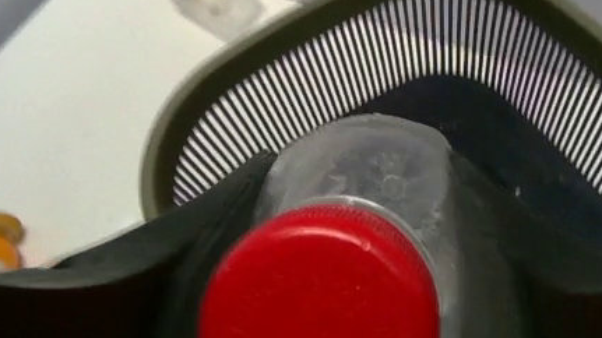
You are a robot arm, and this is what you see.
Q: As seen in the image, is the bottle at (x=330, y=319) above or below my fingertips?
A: In the image, the bottle at (x=330, y=319) is below the fingertips.
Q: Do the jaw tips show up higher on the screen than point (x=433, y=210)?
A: Yes.
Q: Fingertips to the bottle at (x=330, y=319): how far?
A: Around 7.5 cm, I'd say.
